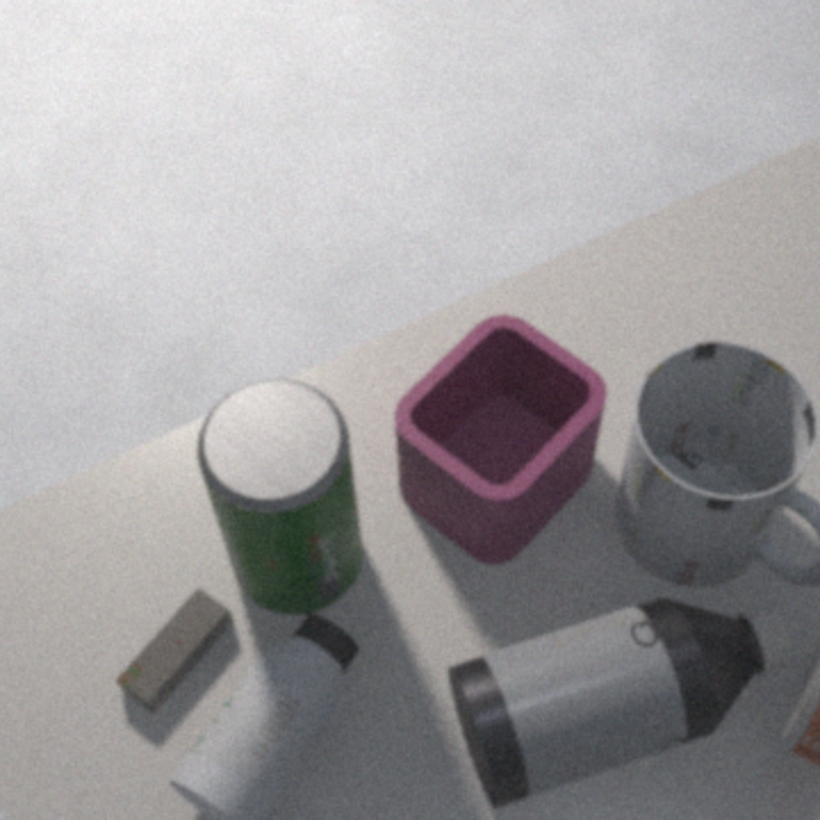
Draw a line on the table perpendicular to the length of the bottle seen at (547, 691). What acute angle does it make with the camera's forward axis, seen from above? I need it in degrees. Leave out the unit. 18
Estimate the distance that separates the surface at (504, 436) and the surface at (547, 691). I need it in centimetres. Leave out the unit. 17.0
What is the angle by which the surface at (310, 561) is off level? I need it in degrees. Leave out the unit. 90
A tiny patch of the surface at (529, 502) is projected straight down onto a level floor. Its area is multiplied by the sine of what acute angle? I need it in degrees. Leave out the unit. 1
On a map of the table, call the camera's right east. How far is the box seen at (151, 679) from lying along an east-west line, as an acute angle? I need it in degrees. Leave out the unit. 53
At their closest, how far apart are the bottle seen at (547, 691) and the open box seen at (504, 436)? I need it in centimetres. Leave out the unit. 5.6
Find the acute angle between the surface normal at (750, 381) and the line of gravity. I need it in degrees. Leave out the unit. 89
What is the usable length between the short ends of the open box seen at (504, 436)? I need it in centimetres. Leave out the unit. 7.4
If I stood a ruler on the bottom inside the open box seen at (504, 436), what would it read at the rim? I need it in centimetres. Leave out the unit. 6.5
